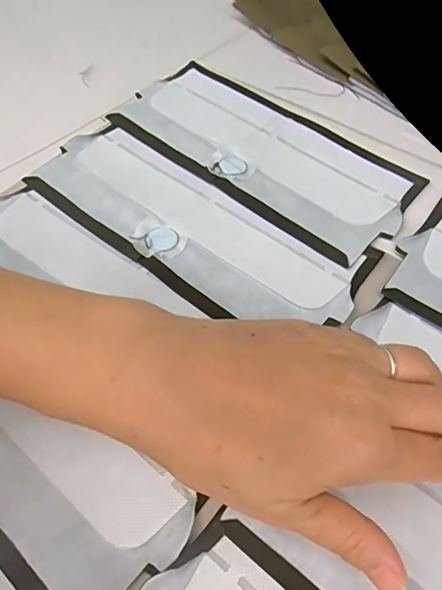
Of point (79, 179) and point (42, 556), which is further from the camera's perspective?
point (79, 179)

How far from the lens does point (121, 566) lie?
7.94 inches

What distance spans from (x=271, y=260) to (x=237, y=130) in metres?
0.13

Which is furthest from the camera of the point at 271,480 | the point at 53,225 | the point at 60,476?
the point at 53,225

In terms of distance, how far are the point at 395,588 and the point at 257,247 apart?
195 mm

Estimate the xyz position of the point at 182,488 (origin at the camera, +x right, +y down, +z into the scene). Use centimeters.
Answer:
(-1.9, 9.5, 22.1)

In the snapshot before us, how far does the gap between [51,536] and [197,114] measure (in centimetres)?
31.0

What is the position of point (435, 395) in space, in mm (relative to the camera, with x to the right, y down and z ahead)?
(92, 43, 193)

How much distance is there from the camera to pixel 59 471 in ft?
0.74

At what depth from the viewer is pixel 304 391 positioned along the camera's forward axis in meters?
0.17

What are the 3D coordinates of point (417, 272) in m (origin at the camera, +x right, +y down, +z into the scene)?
(0.123, -0.014, 0.283)

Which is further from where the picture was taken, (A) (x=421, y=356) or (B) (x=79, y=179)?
(B) (x=79, y=179)

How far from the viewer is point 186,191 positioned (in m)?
0.32

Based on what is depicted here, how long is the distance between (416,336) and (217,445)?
0.510ft

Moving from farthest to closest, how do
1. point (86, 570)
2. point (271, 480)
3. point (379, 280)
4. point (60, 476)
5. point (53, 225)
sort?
point (53, 225) → point (379, 280) → point (60, 476) → point (86, 570) → point (271, 480)

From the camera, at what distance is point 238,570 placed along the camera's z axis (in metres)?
0.20

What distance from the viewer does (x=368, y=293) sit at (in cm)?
27.9

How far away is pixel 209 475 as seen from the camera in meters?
0.17

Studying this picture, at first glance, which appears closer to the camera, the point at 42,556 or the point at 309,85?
the point at 42,556

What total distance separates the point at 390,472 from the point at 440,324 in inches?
4.65

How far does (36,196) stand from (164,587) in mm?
257

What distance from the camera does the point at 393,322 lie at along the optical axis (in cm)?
26.7

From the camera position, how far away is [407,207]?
0.32m
